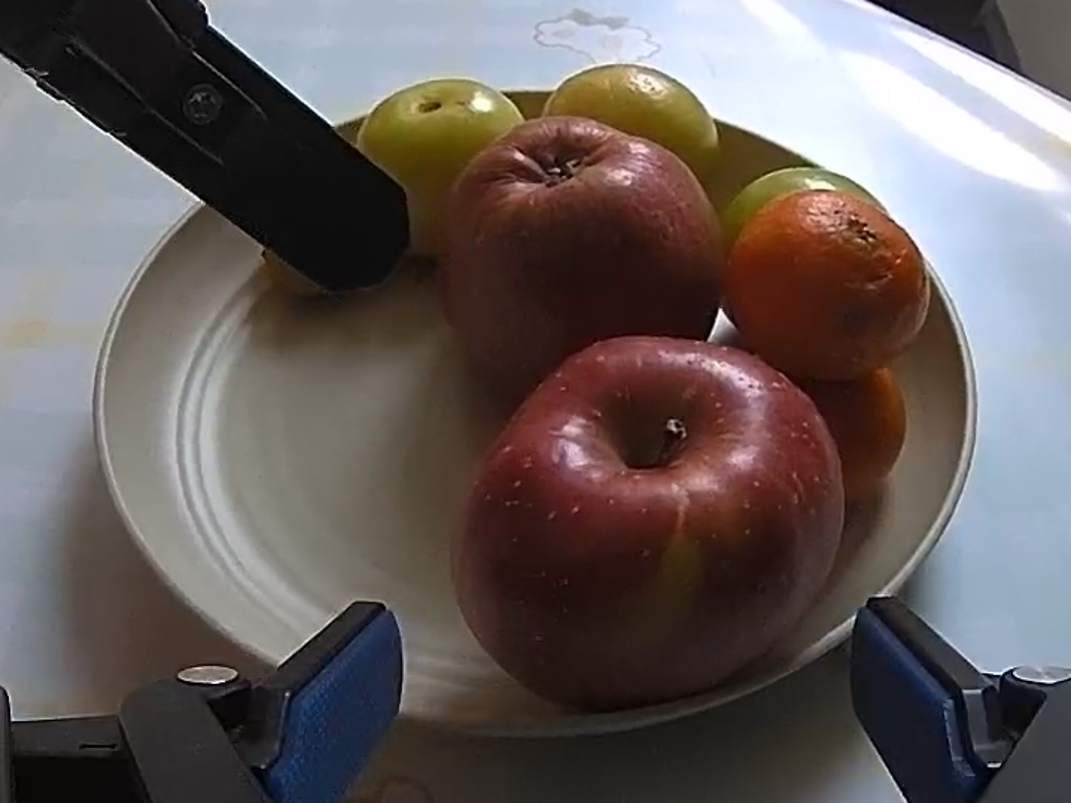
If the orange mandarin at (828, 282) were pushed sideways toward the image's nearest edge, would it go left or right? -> Right
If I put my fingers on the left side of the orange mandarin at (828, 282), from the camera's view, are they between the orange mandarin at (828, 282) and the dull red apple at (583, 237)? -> Yes
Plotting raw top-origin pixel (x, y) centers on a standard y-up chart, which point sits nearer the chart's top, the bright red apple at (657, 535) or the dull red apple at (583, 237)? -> The bright red apple
